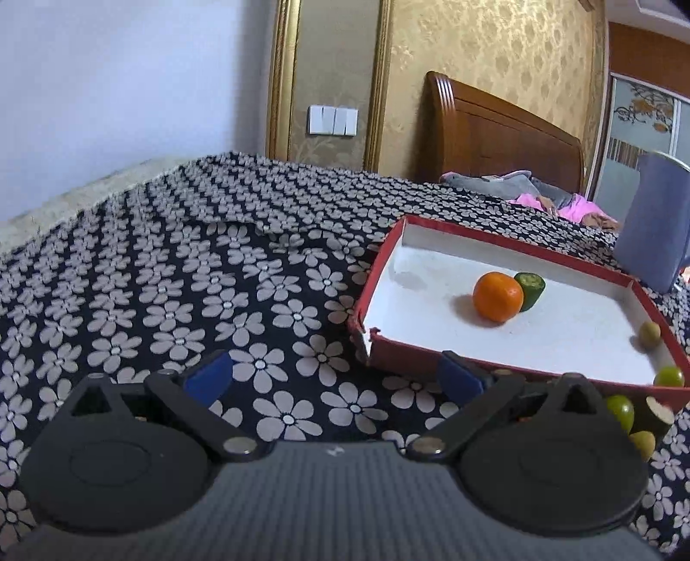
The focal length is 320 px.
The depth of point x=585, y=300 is 27.7 cm.
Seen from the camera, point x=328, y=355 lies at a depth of 20.4 cm.
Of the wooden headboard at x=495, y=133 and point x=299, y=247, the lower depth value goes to point x=299, y=247.
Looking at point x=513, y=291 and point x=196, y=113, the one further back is point x=196, y=113.
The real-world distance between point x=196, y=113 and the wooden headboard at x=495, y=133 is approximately 126.3 cm.
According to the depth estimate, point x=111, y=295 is 22.2 cm from the camera.
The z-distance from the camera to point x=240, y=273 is 27.6 cm.
